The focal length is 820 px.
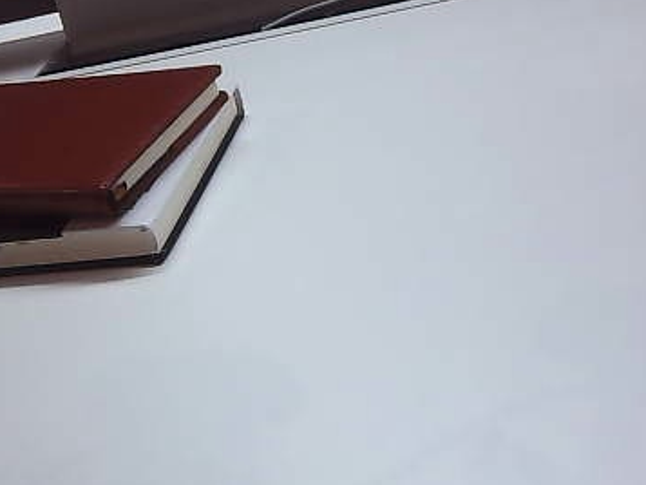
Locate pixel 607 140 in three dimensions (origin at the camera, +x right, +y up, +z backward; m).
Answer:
(0.140, 0.050, -0.425)

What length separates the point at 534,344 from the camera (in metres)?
0.310

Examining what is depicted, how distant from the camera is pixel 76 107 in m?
0.505

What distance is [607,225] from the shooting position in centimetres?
36.4

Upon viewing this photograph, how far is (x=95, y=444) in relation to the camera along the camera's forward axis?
1.020 feet

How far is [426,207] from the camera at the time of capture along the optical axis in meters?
0.409

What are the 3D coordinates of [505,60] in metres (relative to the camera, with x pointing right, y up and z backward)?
(0.114, 0.114, -0.535)

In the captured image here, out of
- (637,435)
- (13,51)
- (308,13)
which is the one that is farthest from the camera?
(13,51)

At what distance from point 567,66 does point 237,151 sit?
8.01 inches

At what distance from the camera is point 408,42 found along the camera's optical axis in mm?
600

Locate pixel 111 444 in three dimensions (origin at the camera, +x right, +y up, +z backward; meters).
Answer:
(-0.081, -0.078, -0.309)

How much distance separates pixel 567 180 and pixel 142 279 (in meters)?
0.211

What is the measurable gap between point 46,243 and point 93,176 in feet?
0.145

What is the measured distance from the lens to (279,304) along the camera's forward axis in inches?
14.36

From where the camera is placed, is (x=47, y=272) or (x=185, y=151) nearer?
(x=47, y=272)

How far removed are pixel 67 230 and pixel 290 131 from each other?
6.42 inches

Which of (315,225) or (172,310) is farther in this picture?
(315,225)

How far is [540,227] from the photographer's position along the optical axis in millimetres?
374

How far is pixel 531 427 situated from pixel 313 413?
3.01 inches

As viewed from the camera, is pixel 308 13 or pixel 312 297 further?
pixel 308 13

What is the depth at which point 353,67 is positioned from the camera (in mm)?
584

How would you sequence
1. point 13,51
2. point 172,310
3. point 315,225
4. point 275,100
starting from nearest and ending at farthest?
point 172,310, point 315,225, point 275,100, point 13,51

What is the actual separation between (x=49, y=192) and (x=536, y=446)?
0.273m
